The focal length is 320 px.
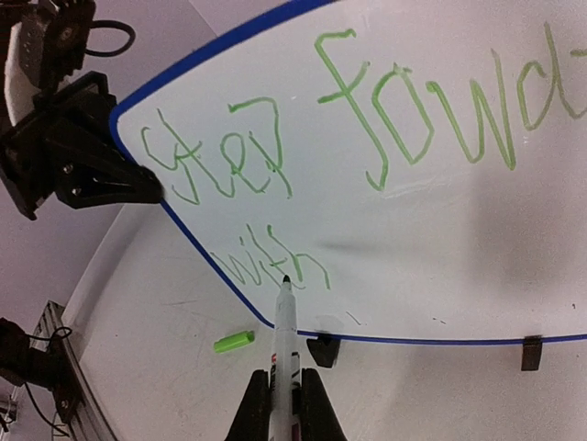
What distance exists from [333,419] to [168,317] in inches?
13.78

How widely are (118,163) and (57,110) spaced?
6.1cm

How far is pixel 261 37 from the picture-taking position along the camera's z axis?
97 millimetres

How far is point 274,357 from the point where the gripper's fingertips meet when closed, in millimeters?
12

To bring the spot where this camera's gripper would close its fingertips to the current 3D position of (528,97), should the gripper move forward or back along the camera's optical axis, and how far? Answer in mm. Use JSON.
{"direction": "back", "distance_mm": 18}

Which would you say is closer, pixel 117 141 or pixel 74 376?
pixel 117 141

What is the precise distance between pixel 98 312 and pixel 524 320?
57.1 centimetres

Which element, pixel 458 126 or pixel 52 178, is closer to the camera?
pixel 458 126

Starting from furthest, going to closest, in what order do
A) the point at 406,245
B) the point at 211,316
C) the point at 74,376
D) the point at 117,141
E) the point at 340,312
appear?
the point at 74,376 → the point at 211,316 → the point at 340,312 → the point at 117,141 → the point at 406,245

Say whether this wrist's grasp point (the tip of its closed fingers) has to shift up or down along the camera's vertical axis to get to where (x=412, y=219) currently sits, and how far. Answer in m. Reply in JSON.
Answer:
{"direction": "up", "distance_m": 0.052}

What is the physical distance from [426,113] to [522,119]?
0.113 ft

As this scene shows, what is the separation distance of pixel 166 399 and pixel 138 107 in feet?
1.021

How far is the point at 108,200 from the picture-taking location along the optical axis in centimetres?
18.6

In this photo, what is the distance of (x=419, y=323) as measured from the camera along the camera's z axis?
18.1 centimetres

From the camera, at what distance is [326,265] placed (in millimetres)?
172

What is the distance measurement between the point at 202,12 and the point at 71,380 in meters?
0.834

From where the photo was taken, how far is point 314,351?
231 mm

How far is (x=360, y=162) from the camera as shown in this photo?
12.0 centimetres

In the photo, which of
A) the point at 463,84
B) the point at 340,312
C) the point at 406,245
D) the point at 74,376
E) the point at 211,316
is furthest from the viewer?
the point at 74,376

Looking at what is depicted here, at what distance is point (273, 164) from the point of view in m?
0.136

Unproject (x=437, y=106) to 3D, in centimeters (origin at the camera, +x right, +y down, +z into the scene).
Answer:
(5.0, -3.8, 9.2)

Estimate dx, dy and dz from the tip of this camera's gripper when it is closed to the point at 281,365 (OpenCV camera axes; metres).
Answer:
(-0.004, -0.003, 0.005)

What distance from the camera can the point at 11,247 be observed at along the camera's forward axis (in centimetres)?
46.7

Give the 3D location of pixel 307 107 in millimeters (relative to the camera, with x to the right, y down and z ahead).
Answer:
(8, -42, 111)

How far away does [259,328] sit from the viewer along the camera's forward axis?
0.967 ft

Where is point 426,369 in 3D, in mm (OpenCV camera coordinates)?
(104, 109, 201)

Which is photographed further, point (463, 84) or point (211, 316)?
point (211, 316)
